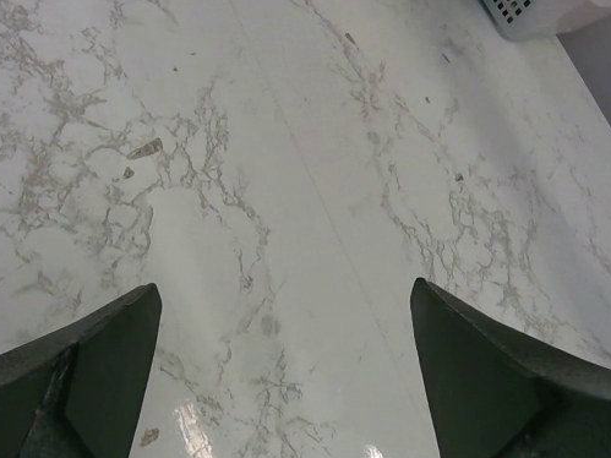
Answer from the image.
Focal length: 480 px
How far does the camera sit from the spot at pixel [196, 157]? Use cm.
31.5 centimetres
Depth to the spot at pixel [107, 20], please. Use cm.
32.1 centimetres
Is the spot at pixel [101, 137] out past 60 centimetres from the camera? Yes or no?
No
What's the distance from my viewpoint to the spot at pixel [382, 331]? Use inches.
13.2 inches
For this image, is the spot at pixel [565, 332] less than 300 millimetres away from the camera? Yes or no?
No
